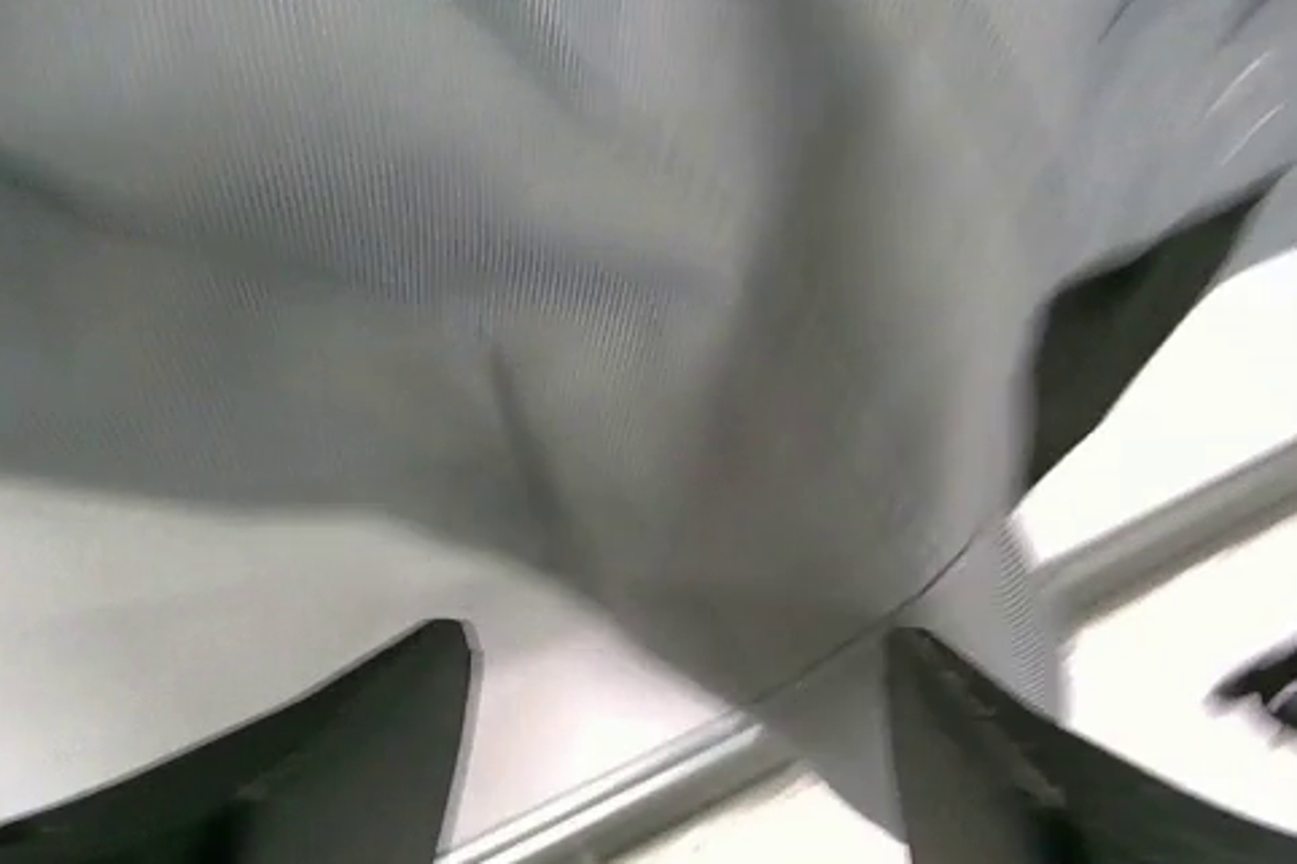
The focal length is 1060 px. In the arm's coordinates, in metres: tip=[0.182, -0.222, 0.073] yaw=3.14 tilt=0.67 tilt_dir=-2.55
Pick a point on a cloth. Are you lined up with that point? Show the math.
Cloth: pixel (609, 230)
Where the gripper would land if lowered vertically: (532, 508)
Offset right in the picture ≈ 0.011 m
Offset up in the picture ≈ 0.050 m
Picture right, in the arm's axes = (cos(yaw), sin(yaw)) = (cos(3.14), sin(3.14)) = (-1.000, 0.002)
Picture up, in the arm's axes = (-sin(yaw), cos(yaw)) = (-0.002, -1.000)
Move = offset right × picture right + offset up × picture up = 0.011 × (-1.000, 0.002) + 0.050 × (-0.002, -1.000) = (-0.011, -0.050) m
Target = tip + move = (0.182, -0.222) + (-0.011, -0.050) = (0.171, -0.272) m
Distance to move = √((-0.011)² + (-0.050)²) = 0.051 m
Lined up (within 0.02 m)? 0.051 ≥ 0.02, so no
